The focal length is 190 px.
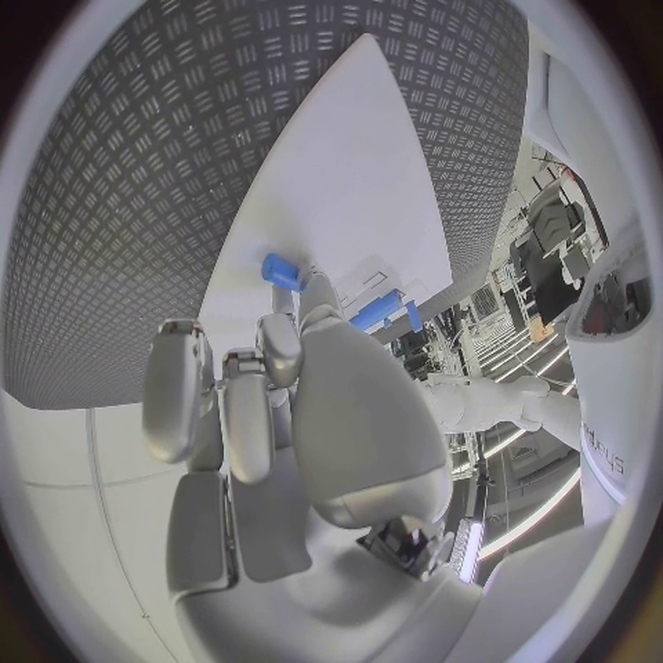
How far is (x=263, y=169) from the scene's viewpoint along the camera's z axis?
0.068 meters

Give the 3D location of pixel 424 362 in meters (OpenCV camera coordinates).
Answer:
(1.008, 0.259, 1.709)

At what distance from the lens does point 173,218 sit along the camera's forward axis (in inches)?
2.65

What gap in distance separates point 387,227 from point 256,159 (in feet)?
0.320

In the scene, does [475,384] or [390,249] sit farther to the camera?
[475,384]

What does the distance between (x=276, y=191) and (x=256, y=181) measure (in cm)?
1.1

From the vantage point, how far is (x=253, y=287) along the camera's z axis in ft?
0.434

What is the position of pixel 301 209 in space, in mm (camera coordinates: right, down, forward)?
(-12, -52, 92)

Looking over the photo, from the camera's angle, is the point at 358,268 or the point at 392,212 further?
the point at 358,268

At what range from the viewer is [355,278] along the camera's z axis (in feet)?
0.531

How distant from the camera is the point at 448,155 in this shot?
82mm

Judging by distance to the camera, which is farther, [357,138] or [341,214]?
[341,214]

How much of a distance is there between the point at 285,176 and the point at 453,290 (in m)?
0.451

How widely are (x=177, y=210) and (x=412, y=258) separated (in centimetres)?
19.9

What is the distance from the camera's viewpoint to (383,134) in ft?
0.221

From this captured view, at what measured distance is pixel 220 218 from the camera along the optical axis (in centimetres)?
8.1

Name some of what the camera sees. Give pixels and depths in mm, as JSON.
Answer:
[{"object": "white board", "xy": [347, 167], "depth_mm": 79}]

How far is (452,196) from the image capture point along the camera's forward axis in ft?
0.379
